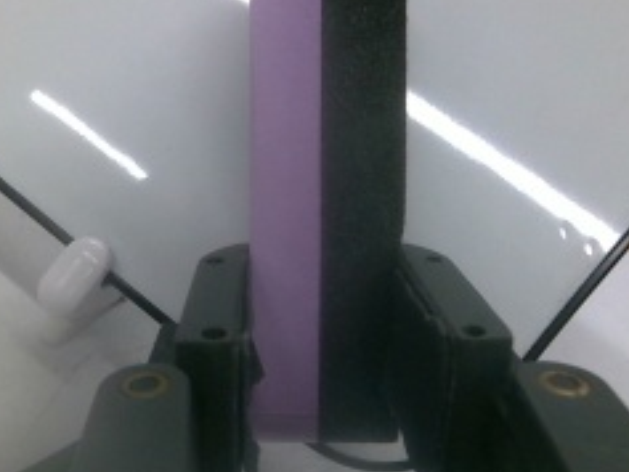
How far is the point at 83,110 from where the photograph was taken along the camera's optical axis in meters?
0.151

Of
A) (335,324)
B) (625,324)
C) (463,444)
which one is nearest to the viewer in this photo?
(463,444)

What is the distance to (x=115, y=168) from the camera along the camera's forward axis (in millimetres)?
150

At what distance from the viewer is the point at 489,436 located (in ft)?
0.264

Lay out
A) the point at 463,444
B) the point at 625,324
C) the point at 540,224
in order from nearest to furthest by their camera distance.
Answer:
the point at 463,444 → the point at 540,224 → the point at 625,324

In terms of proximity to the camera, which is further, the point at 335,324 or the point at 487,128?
the point at 487,128

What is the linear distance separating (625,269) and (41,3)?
1.060 feet

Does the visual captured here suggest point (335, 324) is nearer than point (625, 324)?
Yes

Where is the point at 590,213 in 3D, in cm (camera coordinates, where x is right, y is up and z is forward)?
(6.7, 0.5, 14.7)

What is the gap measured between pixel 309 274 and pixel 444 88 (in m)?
0.069

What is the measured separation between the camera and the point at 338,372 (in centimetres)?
10.8

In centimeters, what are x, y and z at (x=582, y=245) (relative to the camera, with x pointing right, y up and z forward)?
(6.5, -0.2, 14.7)

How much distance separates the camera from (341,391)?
10.8 centimetres

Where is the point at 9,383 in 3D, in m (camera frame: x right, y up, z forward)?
(-0.082, -0.040, 0.147)

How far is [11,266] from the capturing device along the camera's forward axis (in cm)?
16.9

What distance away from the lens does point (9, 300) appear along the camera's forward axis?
161 millimetres

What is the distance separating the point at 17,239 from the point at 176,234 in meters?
0.063

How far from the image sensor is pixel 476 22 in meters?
0.149

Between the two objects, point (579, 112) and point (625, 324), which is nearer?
point (579, 112)

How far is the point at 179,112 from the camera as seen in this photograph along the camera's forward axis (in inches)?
5.89

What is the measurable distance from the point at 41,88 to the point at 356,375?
0.113m

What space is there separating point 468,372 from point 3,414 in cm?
12.3
